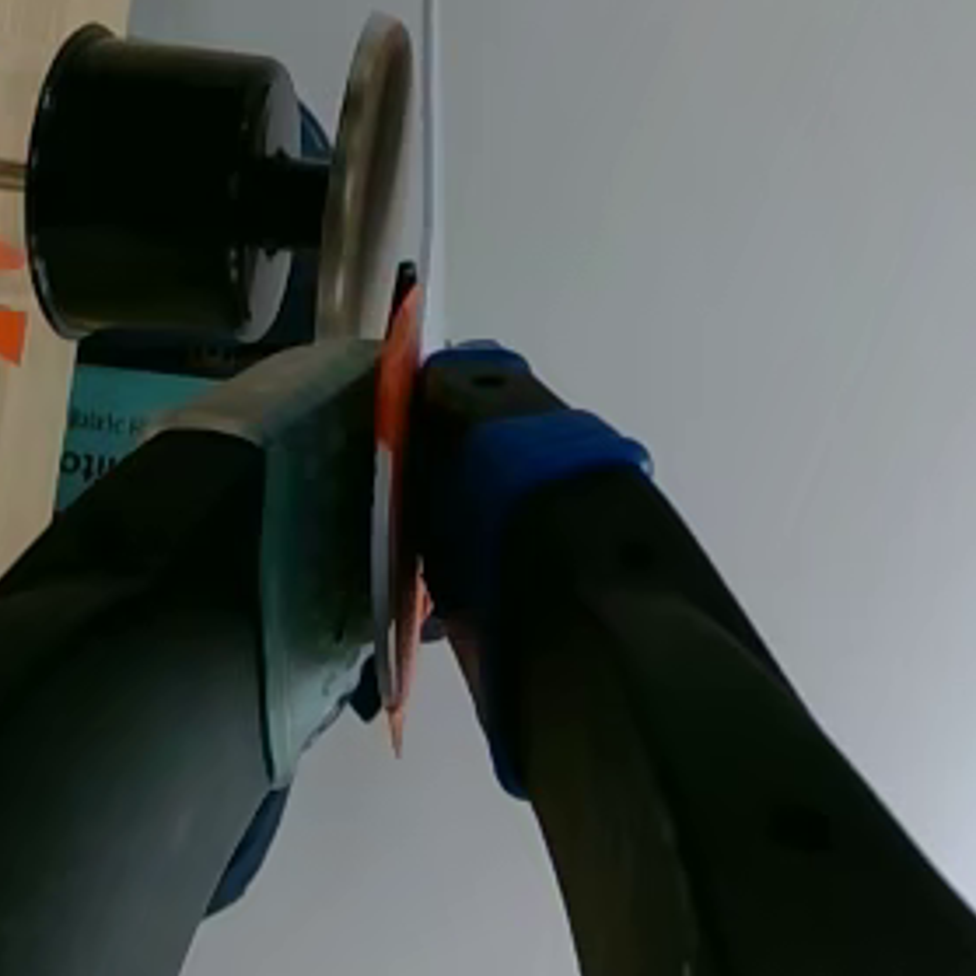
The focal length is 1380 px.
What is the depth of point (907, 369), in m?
1.087
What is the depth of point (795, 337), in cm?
107.4
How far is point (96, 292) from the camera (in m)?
0.167
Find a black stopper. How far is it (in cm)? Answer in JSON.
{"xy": [176, 194], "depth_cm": 16.1}
